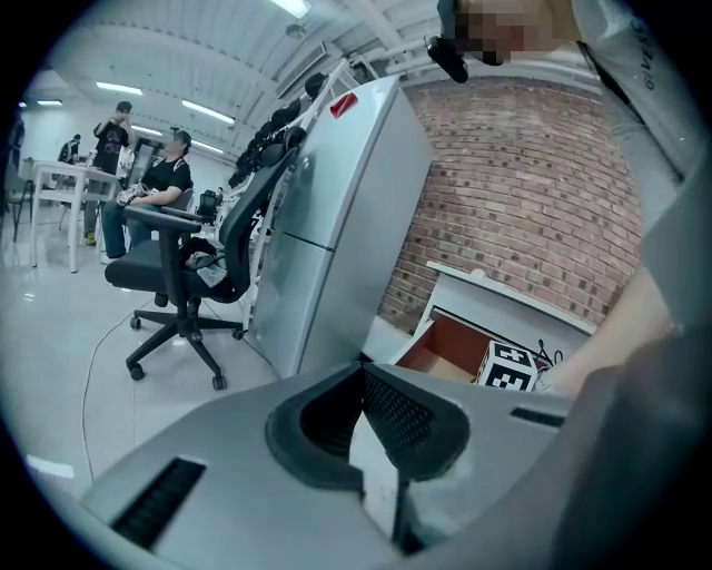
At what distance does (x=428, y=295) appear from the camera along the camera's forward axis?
2.960 feet

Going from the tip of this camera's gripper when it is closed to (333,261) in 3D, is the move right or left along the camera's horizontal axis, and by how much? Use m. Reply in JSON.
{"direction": "left", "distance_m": 0.101}

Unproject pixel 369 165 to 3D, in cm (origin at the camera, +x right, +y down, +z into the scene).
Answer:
(4.2, -43.8, 55.1)

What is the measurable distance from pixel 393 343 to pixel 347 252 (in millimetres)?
660

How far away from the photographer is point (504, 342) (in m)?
0.278

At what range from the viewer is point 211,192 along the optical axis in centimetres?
334.4

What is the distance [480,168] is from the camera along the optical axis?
29.04 inches

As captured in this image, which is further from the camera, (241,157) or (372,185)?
(241,157)

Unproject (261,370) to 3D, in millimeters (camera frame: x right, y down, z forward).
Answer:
(-483, 438, 718)

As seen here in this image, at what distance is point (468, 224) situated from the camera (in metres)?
0.787

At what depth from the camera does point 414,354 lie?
1.243 ft

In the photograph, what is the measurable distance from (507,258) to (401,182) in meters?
0.644

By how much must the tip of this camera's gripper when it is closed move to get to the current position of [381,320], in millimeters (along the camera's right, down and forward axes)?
(137, 187, 950)

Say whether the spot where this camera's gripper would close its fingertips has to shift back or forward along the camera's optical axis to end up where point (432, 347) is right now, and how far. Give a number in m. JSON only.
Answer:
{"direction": "forward", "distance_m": 0.311}

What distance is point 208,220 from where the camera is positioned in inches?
141.91

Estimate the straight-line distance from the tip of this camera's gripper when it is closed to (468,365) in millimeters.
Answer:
397

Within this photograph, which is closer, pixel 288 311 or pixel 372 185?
pixel 372 185

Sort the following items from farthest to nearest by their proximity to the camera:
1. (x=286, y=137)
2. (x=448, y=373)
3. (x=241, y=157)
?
(x=241, y=157) > (x=286, y=137) > (x=448, y=373)

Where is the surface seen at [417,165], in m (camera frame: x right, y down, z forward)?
(0.321, -0.638, 0.776)

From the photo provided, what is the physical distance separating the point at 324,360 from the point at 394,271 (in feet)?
2.182

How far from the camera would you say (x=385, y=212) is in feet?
2.367

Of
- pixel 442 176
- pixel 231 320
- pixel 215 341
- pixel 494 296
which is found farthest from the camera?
pixel 231 320

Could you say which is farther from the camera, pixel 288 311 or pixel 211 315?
pixel 211 315

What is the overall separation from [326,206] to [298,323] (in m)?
0.449

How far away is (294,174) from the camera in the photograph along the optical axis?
77.4 centimetres

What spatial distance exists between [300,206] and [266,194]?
17.9cm

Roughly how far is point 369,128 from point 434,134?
83.0 centimetres
